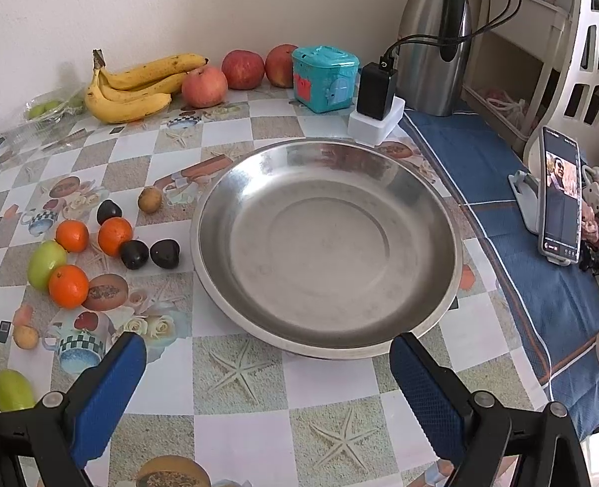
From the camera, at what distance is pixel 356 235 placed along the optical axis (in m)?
0.284

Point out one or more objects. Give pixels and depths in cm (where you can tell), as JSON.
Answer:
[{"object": "stand", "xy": [527, 203]}, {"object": "steel dish", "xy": [327, 346], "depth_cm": 19.3}]

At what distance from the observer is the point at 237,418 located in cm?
18.0

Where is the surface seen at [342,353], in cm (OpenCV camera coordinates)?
(2.8, 6.8, 18.1)

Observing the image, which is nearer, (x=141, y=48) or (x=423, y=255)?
(x=423, y=255)

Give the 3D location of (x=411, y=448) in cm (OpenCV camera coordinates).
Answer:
(8.2, 14.0, 16.7)

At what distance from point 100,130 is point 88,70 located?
18.8 centimetres

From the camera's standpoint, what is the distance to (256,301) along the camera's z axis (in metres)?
0.234

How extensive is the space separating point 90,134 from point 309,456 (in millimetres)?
520

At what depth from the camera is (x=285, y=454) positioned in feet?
0.542

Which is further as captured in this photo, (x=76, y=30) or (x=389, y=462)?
(x=76, y=30)

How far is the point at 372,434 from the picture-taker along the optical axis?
0.175 meters

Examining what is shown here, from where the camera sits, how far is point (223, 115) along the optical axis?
1.334 ft

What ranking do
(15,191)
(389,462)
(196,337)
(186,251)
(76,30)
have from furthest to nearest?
1. (76,30)
2. (15,191)
3. (186,251)
4. (196,337)
5. (389,462)

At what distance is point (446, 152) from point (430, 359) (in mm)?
373

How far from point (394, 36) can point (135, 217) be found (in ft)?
1.905

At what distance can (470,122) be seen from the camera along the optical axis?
45.3cm

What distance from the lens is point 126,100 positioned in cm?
39.7
